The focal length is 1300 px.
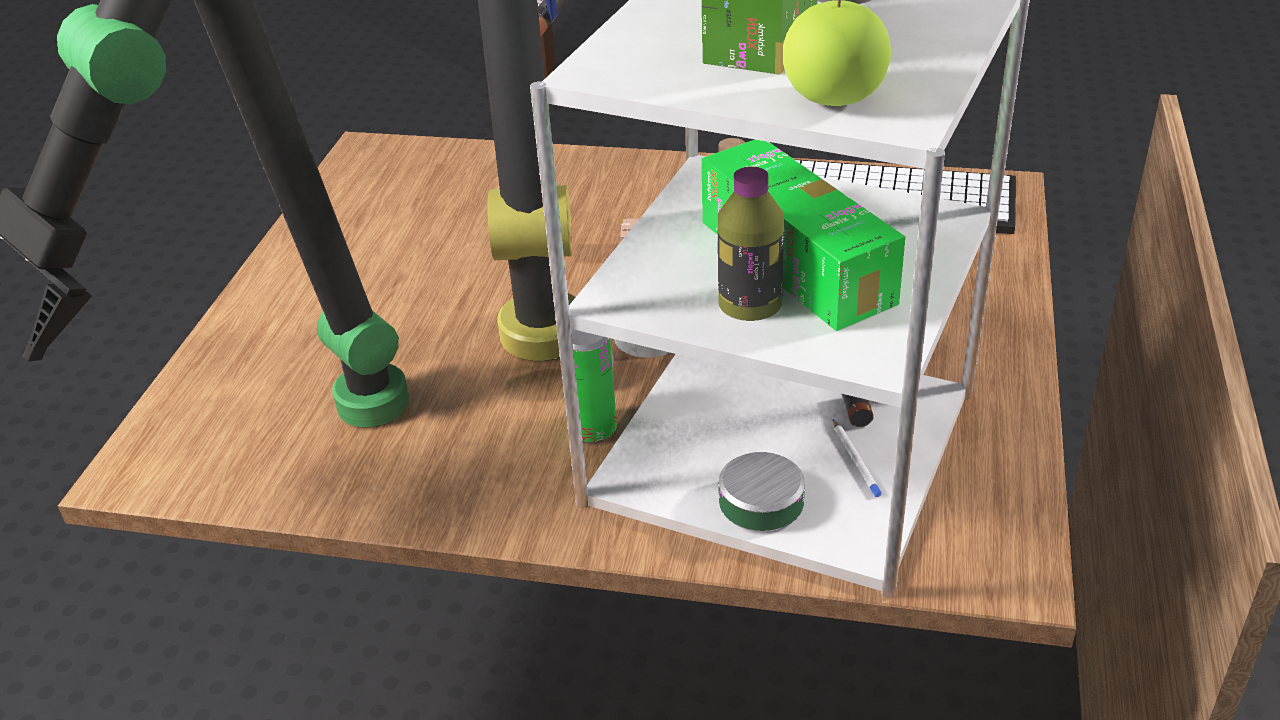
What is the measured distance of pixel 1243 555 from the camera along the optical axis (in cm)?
114.6

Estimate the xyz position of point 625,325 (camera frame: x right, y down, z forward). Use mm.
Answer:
(-13, -31, 1169)

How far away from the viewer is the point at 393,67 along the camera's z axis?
368.6 centimetres

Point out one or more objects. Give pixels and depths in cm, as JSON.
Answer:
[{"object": "can", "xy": [761, 491], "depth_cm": 127.0}]

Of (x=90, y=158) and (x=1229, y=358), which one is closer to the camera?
(x=90, y=158)

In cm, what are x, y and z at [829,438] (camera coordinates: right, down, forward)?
(20.1, 8.3, 137.7)

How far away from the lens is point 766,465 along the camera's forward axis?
4.259ft

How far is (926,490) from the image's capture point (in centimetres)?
131.3

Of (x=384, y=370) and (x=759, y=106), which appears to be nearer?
(x=759, y=106)

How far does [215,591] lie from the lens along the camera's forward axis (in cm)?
216.1

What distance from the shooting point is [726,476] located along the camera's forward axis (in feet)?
4.227

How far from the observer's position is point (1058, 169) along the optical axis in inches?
121.30

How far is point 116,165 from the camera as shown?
3316mm

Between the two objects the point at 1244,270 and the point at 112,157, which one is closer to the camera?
the point at 1244,270

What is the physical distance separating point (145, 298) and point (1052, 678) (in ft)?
6.612

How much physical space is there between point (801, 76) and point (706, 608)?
127.5 centimetres

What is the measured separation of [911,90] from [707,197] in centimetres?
30.1

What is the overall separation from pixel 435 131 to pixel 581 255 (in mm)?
1798
